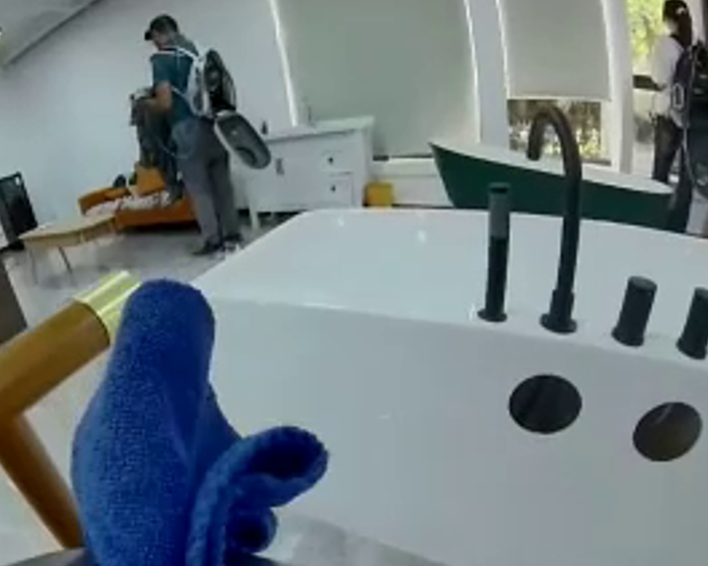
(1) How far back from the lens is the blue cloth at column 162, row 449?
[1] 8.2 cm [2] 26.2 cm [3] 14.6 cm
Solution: [1] 8.2 cm
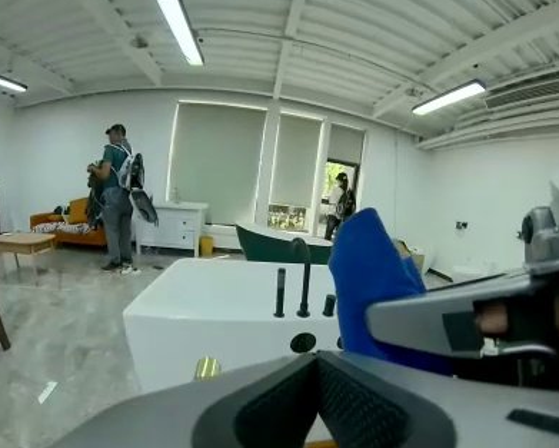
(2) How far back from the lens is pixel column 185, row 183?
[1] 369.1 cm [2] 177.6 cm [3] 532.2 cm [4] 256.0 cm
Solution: [1] 369.1 cm
